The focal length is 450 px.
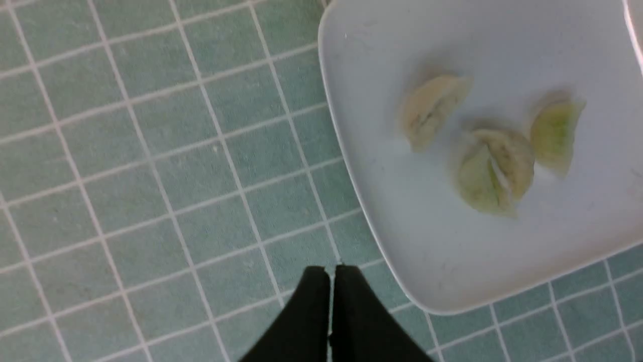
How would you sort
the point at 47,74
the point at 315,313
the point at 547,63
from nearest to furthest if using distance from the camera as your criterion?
the point at 315,313 → the point at 47,74 → the point at 547,63

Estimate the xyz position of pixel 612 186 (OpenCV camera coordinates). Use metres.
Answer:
(0.215, 0.000, 0.339)

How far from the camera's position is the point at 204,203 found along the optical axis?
0.998 feet

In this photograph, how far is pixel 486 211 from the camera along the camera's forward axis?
0.312m

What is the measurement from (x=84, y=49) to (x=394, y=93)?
203mm

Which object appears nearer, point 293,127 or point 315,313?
point 315,313

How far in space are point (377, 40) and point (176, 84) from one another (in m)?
0.136

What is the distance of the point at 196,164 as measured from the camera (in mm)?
302

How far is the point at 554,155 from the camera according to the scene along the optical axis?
31.4 cm

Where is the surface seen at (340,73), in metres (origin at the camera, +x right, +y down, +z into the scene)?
(0.011, -0.075, 0.301)

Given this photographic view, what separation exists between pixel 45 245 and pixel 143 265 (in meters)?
0.062

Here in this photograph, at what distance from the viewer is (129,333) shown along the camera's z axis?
30.2 cm

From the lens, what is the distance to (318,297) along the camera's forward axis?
0.096 metres

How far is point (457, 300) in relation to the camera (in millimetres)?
318

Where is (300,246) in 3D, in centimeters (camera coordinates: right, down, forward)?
(-1.6, 4.2, 31.4)

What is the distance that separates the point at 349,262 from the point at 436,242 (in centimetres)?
6.3

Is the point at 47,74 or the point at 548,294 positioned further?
the point at 548,294

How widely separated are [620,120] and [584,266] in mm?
111

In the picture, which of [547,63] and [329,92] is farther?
[547,63]

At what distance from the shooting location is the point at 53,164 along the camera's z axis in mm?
291

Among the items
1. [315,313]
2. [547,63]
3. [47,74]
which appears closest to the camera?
[315,313]

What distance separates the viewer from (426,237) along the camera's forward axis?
31.8 cm

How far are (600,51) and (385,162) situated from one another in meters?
0.178
